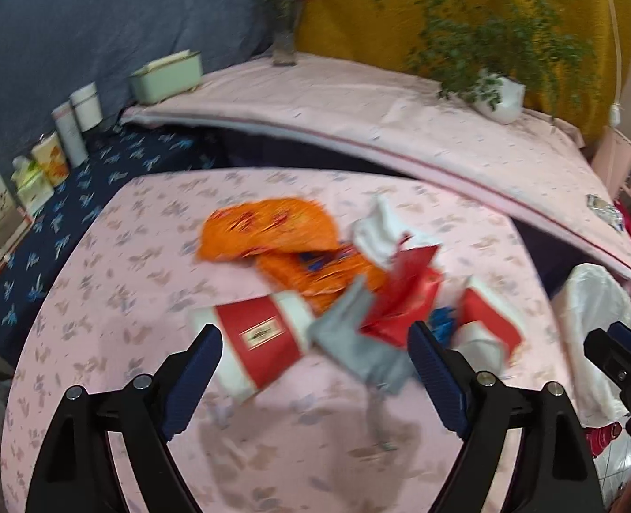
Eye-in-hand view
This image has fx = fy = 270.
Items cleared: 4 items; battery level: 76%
<question>Of the two, the point at [356, 338] and the white tissue at [378, 232], which one is farther back?</question>
<answer>My answer is the white tissue.</answer>
<question>Which one is more in the foreground, the point at [342, 192] or the worktop at [105, 299]?</question>
<answer>The nearer one is the worktop at [105, 299].</answer>
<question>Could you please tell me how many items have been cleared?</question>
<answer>4 items cleared</answer>
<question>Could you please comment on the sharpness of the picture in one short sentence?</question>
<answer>The picture is somewhat soft and blurry.</answer>
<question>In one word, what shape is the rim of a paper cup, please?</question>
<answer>Round</answer>
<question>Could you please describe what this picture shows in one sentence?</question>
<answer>Two dark gripper fingers reach over a table with a pale floral cover, where crumpled wrappers, paper cups and a grey item lie in a pile, with a potted plant and other items behind.</answer>
